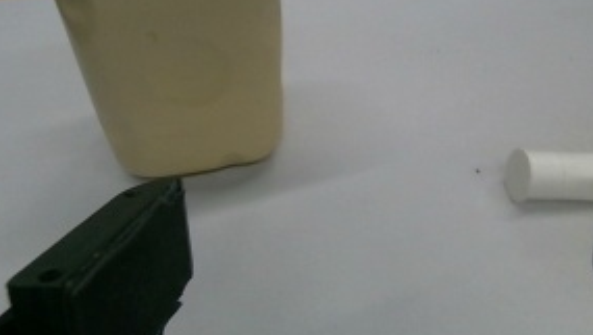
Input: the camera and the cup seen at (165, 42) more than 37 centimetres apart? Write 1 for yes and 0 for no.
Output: 0
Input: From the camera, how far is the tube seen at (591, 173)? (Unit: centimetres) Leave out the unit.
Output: 20.7
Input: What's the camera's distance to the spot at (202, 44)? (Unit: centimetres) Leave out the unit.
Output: 18.2
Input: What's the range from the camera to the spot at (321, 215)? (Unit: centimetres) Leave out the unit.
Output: 21.7
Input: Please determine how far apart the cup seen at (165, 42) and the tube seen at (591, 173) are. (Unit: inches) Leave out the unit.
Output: 8.0
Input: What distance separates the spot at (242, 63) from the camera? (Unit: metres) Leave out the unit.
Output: 0.193
